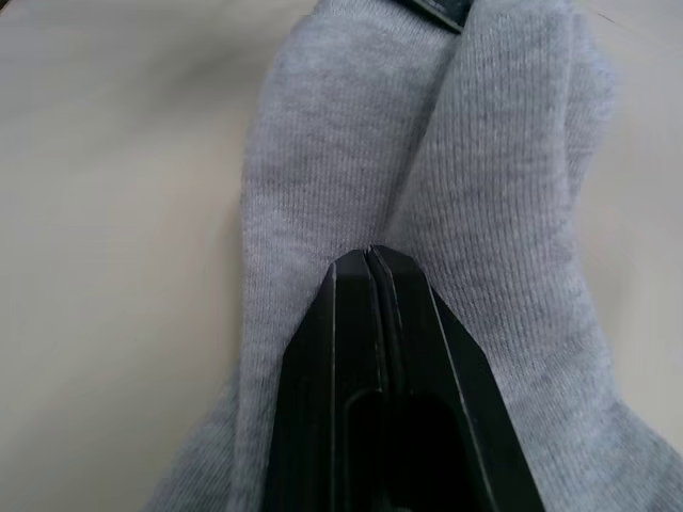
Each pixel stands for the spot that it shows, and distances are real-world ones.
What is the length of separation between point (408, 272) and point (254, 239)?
37 millimetres

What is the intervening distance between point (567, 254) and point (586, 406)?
0.029 metres

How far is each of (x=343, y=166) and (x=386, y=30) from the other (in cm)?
3.6

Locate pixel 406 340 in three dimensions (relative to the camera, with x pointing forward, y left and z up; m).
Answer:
(0.062, -0.010, -0.013)

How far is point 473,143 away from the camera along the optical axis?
3.15 inches

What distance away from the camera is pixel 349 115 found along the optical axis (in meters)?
0.097

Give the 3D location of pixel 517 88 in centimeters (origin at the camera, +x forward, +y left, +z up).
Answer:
(7.7, -3.3, 3.1)

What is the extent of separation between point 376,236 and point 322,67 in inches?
1.63

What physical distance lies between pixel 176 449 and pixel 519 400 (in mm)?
60

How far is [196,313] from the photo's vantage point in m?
0.084

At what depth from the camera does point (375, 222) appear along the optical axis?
0.098 metres

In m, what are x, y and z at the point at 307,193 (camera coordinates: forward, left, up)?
(0.097, 0.008, 0.014)

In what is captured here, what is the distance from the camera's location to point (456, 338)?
0.065 meters

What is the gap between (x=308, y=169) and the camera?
0.097 meters

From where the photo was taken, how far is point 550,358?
0.258 ft

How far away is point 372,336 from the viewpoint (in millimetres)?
63

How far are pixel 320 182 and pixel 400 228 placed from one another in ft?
0.071

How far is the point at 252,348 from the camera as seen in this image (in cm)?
8.1
